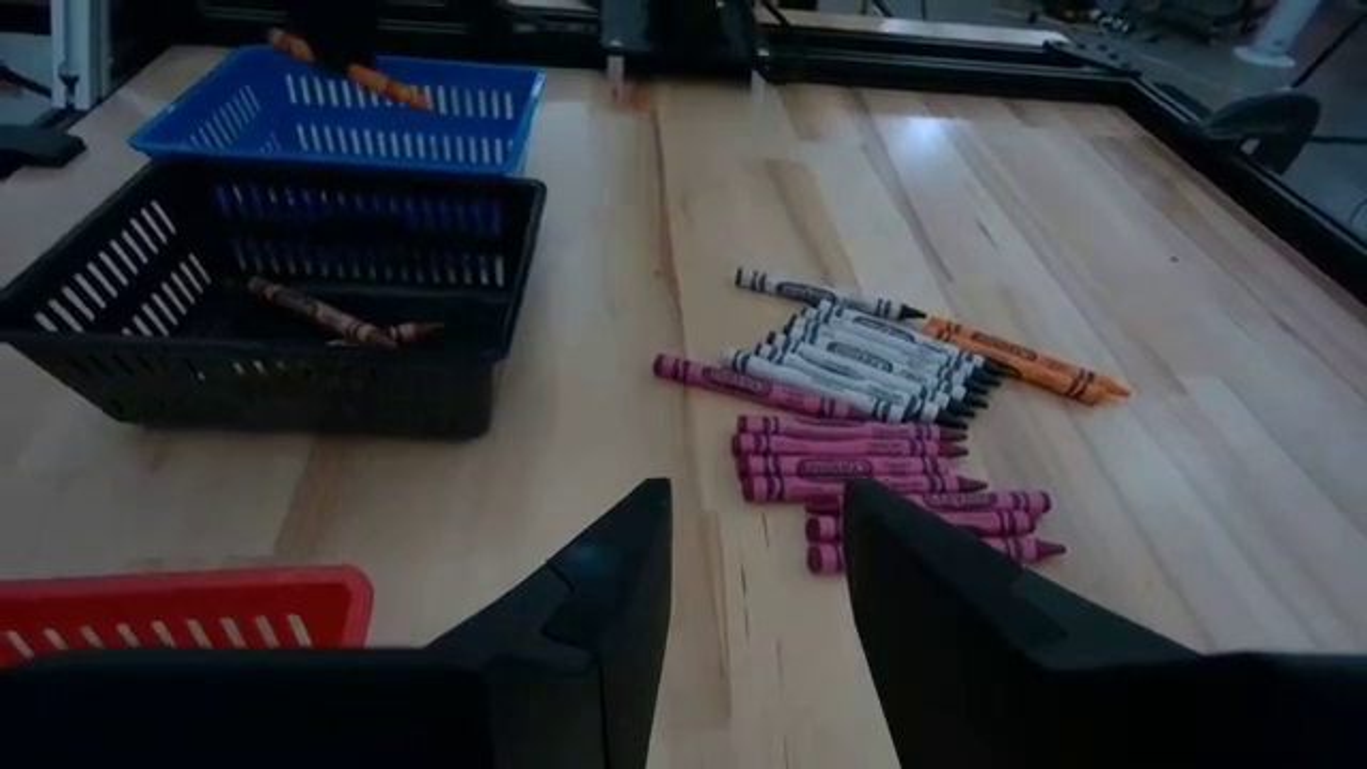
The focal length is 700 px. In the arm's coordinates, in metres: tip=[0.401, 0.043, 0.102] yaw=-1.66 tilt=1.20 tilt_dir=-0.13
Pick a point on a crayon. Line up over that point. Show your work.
Crayon: pixel (710, 377)
Going straight down, the gripper lands at: (688, 766)
Gap right in the picture ≈ 0.007 m
Gap up in the picture ≈ 0.143 m
Picture right, in the arm's axes = (cos(yaw), sin(yaw)) = (cos(-1.66), sin(-1.66)) = (-0.089, -0.996)
Picture up, in the arm's axes = (-sin(yaw), cos(yaw)) = (0.996, -0.089)
Move = gap right * picture right + gap up * picture up = 0.007 * (-0.089, -0.996) + 0.143 * (0.996, -0.089) = (0.142, -0.020) m
Goal = tip + move = (0.401, 0.043) + (0.142, -0.020) = (0.543, 0.023) m
Distance to move = sqrt(0.142^2 + (-0.020)^2) = 0.143 m
Lined up before moving (within 0.02 m)? 0.143 >= 0.02, so no
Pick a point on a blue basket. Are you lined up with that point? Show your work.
Blue basket: pixel (268, 110)
Going straight down, the gripper lands at: (688, 766)
Gap right in the picture ≈ -0.222 m
Gap up in the picture ≈ 0.288 m
Picture right, in the arm's axes = (cos(yaw), sin(yaw)) = (cos(-1.66), sin(-1.66)) = (-0.089, -0.996)
Picture up, in the arm's axes = (-sin(yaw), cos(yaw)) = (0.996, -0.089)
Move = gap right * picture right + gap up * picture up = -0.222 * (-0.089, -0.996) + 0.288 * (0.996, -0.089) = (0.307, 0.195) m
Goal = tip + move = (0.401, 0.043) + (0.307, 0.195) = (0.708, 0.238) m
Distance to move = sqrt(0.307^2 + 0.195^2) = 0.364 m
Lined up (within 0.02 m)? 0.364 >= 0.02, so no
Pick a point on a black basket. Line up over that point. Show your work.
Black basket: pixel (131, 310)
Going straight down, the gripper lands at: (688, 766)
Gap right in the picture ≈ -0.206 m
Gap up in the picture ≈ 0.134 m
Picture right, in the arm's axes = (cos(yaw), sin(yaw)) = (cos(-1.66), sin(-1.66)) = (-0.089, -0.996)
Picture up, in the arm's axes = (-sin(yaw), cos(yaw)) = (0.996, -0.089)
Move = gap right * picture right + gap up * picture up = -0.206 * (-0.089, -0.996) + 0.134 * (0.996, -0.089) = (0.152, 0.193) m
Goal = tip + move = (0.401, 0.043) + (0.152, 0.193) = (0.553, 0.236) m
Distance to move = sqrt(0.152^2 + 0.193^2) = 0.246 m
Lined up before moving (within 0.02 m)? 0.246 >= 0.02, so no
